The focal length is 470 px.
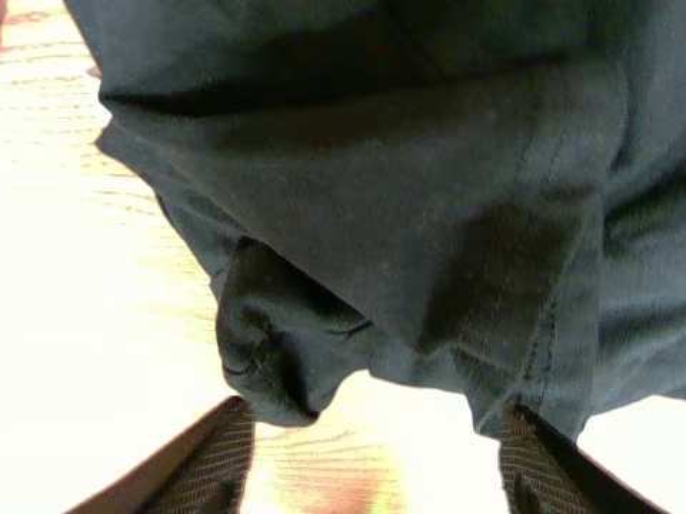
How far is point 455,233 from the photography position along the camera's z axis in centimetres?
14.2

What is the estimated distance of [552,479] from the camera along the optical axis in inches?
2.58

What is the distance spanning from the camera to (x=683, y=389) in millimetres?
168

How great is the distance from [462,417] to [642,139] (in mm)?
164

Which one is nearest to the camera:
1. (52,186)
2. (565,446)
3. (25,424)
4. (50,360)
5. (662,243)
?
(565,446)

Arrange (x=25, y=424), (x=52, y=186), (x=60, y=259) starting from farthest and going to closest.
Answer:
(x=25, y=424) > (x=60, y=259) > (x=52, y=186)

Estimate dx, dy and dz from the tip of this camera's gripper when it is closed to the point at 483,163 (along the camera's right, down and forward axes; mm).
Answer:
(33, -60, 33)

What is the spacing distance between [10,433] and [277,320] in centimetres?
35.9

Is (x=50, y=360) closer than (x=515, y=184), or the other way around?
(x=515, y=184)

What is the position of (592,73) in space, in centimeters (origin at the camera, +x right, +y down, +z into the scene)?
(6.4, -4.7, 11.3)

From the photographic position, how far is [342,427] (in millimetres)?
269

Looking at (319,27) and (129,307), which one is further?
(129,307)

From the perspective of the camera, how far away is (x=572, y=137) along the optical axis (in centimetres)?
11.9

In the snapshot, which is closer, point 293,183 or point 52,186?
point 293,183

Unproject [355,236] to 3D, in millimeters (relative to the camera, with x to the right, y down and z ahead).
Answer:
(4, -7, 148)

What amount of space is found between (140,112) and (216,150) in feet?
0.106

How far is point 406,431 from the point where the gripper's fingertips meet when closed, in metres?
0.176

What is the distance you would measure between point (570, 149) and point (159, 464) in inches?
4.64

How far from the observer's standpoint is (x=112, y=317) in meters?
0.259

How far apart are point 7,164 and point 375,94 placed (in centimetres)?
16.9

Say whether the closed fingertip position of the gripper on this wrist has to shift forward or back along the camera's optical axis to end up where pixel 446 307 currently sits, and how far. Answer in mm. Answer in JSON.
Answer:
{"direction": "forward", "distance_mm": 56}

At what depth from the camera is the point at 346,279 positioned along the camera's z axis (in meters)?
0.155

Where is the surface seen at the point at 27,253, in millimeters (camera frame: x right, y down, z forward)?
(-157, -2, 243)

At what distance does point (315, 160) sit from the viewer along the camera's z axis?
137 mm

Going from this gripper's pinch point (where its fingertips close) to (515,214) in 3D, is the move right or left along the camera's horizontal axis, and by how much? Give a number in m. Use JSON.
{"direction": "right", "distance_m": 0.044}

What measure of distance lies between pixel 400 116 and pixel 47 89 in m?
0.136

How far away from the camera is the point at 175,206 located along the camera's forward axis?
18.4 centimetres
